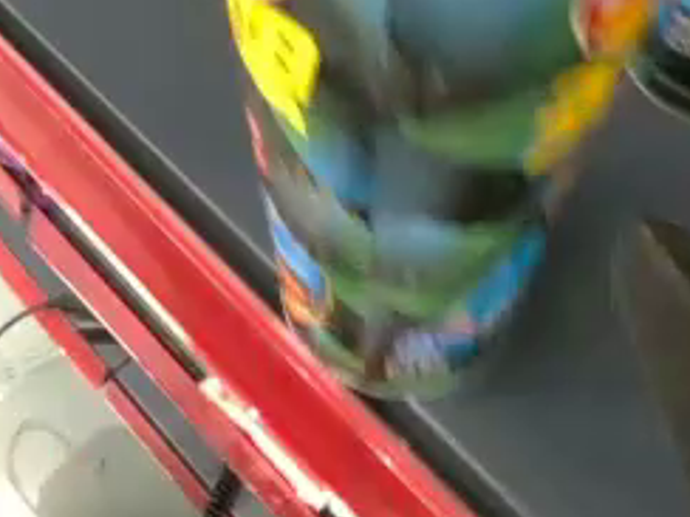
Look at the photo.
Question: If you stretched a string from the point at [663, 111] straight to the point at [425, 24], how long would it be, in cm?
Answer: 18.7cm

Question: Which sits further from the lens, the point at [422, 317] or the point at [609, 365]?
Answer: the point at [609, 365]

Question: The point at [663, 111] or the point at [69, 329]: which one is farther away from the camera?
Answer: the point at [69, 329]

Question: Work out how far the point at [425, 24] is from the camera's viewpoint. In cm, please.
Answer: 12.8cm

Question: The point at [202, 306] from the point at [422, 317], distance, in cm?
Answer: 10.4cm

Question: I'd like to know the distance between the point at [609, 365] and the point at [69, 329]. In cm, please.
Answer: 98.0cm

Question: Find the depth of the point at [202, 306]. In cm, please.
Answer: 29.3cm

